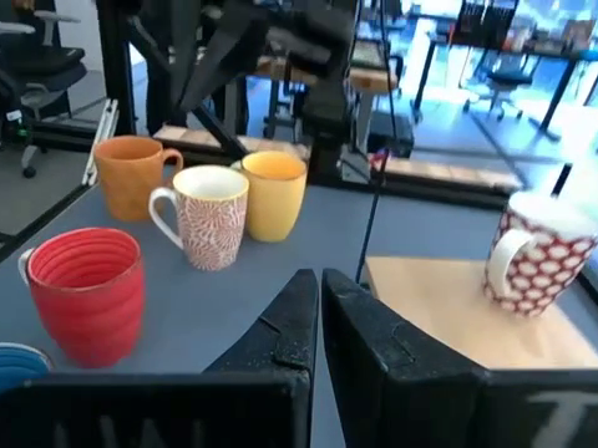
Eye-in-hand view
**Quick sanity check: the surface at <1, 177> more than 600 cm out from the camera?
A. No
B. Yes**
A

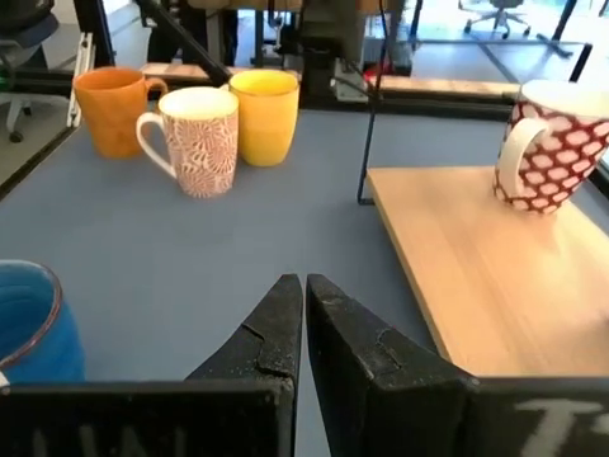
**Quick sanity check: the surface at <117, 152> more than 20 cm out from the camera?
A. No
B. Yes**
B

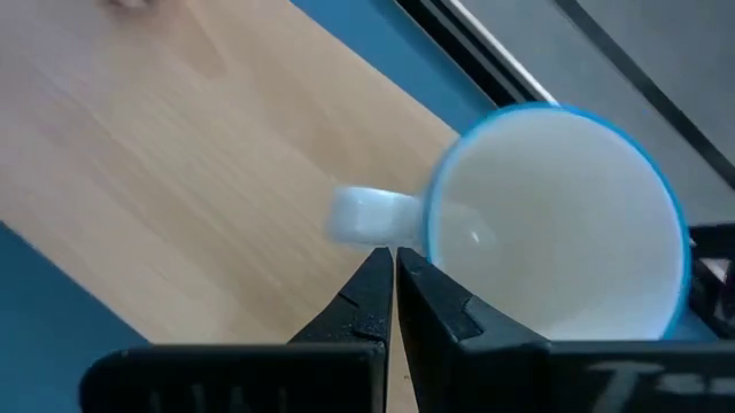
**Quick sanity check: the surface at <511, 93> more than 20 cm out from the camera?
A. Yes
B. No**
A

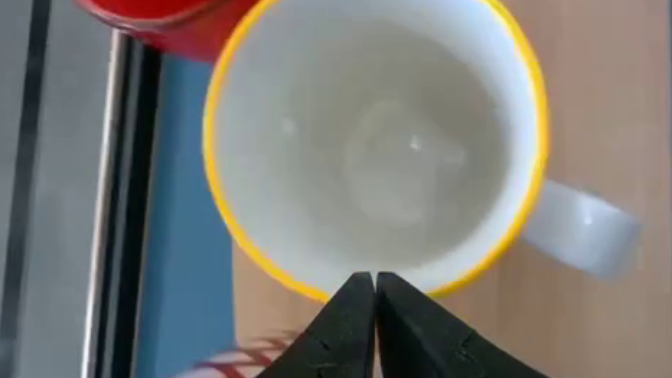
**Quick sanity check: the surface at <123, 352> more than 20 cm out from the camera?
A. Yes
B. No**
A

